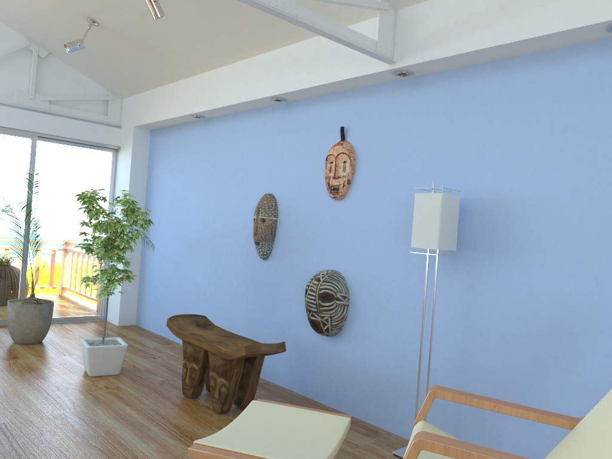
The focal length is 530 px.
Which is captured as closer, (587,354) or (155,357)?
(587,354)

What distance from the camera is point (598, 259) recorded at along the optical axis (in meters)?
2.45

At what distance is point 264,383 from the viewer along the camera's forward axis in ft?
13.4

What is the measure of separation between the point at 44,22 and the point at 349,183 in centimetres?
345

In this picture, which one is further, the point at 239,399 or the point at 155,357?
the point at 155,357

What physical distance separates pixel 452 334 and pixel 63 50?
476cm

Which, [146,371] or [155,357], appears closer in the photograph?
[146,371]

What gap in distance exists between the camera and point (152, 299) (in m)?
5.70

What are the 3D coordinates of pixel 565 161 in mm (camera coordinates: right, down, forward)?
(1263, -334, 2584)

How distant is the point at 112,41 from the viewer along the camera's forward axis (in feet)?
15.9

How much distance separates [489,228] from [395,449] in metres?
1.35

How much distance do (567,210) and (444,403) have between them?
125 cm

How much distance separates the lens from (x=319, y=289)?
11.7 ft

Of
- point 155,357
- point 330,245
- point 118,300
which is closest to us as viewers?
point 330,245

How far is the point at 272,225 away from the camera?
165 inches

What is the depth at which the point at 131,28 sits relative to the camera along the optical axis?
4.49m

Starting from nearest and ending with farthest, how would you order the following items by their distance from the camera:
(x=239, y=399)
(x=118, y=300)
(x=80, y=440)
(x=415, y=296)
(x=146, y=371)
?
1. (x=80, y=440)
2. (x=415, y=296)
3. (x=239, y=399)
4. (x=146, y=371)
5. (x=118, y=300)

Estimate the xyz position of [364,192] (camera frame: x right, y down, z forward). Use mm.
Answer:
(393, -245, 3534)

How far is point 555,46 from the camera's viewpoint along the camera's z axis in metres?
2.62

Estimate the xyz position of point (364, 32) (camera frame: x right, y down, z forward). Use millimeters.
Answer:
(372, -1244, 3347)

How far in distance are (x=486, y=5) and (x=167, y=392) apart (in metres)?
3.13

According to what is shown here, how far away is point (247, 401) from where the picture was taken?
3448mm

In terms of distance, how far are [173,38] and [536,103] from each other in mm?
2986
